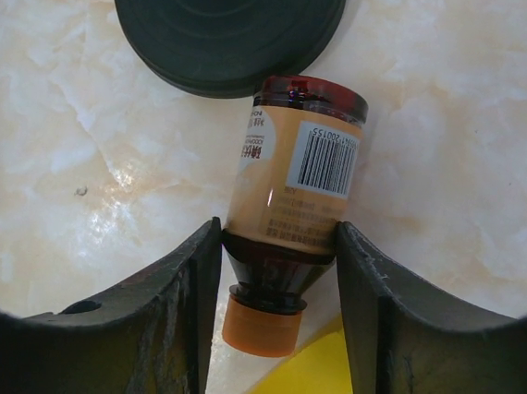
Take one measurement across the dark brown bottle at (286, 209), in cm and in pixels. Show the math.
True span ≈ 10.0 cm
Opposite edges: (254, 353), (316, 79)
Apparent span = √((316 − 254)² + (353 − 79)²) = 281 px
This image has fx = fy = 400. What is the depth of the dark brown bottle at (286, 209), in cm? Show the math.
Distance from the camera = focal length × true span ÷ apparent span = 400 × 10.0 ÷ 281 = 14.2 cm
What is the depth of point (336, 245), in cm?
14.5
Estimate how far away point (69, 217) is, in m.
0.190
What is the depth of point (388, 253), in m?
0.171
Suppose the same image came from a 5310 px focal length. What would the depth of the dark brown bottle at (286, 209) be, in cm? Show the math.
Distance from the camera = focal length × true span ÷ apparent span = 5310 × 10.0 ÷ 281 = 189.0 cm
